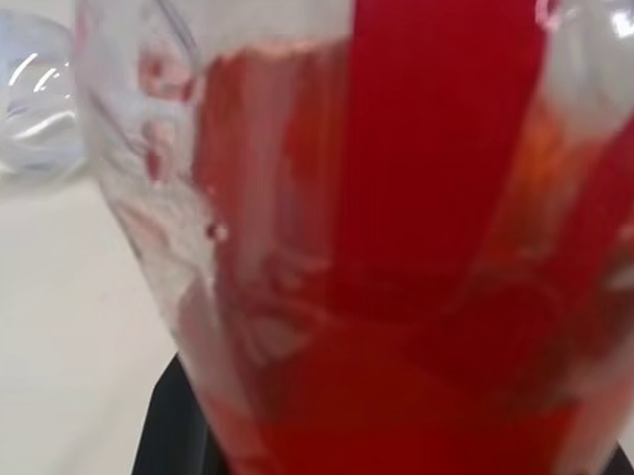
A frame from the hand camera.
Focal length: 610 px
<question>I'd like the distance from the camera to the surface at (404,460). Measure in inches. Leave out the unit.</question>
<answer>2.3</answer>
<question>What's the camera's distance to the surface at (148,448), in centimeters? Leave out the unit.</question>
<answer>6.8</answer>
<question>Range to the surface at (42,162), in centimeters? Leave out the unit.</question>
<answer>27.5</answer>
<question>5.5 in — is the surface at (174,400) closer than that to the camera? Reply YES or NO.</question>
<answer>YES.</answer>
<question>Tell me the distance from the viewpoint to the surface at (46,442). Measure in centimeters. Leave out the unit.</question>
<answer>16.6</answer>
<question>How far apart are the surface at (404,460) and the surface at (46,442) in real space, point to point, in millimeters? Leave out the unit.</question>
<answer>141</answer>
